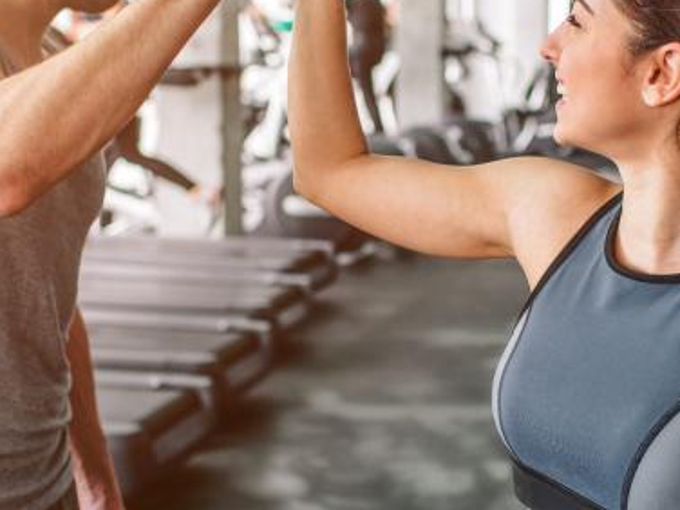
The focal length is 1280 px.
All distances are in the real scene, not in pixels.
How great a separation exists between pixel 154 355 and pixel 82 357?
108 inches

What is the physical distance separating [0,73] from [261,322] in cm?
369

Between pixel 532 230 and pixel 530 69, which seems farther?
pixel 530 69

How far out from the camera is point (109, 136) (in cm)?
104

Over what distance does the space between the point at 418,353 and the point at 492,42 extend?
5.65m

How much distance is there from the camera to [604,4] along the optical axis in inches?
46.0

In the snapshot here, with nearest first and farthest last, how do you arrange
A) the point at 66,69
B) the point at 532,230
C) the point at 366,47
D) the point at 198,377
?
the point at 66,69
the point at 532,230
the point at 198,377
the point at 366,47

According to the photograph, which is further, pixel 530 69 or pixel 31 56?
pixel 530 69

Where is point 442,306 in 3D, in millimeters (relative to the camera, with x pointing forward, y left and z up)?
(6352, -510, -257)

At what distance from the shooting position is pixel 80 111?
3.30 ft

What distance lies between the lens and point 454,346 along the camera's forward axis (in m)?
5.52

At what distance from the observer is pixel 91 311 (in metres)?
4.99

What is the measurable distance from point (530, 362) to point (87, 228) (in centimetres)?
55

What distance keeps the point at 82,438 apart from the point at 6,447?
317 mm

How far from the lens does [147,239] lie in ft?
20.4

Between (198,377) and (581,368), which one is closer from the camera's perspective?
(581,368)

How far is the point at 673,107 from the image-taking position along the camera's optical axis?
3.89 ft

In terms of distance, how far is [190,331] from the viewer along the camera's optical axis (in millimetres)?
4731

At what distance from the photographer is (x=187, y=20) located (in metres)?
1.04

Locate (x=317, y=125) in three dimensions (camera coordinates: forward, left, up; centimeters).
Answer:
(137, 2, 14)

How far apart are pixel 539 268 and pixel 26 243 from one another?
1.72 feet

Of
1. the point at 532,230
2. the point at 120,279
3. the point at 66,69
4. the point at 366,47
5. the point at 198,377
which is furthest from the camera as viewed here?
the point at 366,47

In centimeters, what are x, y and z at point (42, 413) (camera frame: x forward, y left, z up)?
(138, 32, -17)
